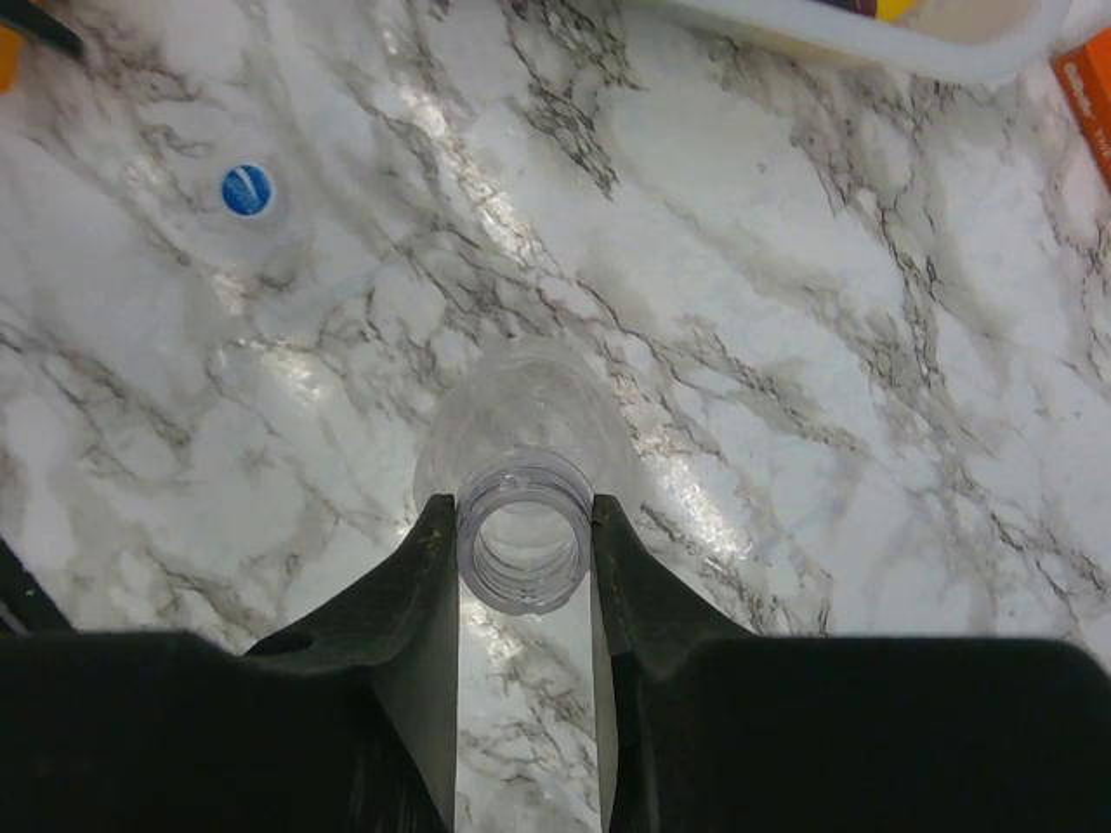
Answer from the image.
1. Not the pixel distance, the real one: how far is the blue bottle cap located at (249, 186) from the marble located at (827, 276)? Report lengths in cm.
roughly 30.2 centimeters
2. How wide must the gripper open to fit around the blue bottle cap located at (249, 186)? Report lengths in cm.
roughly 2.6 centimeters
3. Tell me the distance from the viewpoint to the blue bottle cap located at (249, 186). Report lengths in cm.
roughly 33.4 centimeters
